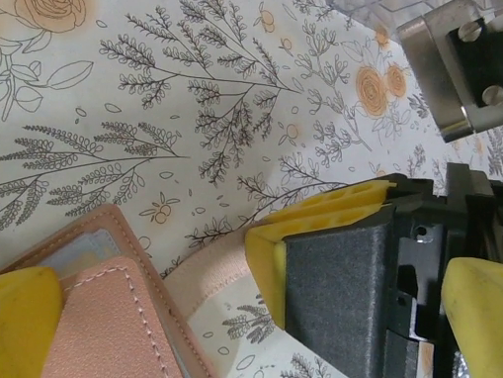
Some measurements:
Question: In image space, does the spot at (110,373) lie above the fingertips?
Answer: No

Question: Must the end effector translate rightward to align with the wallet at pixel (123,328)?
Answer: No

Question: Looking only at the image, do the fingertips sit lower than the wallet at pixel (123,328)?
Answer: No

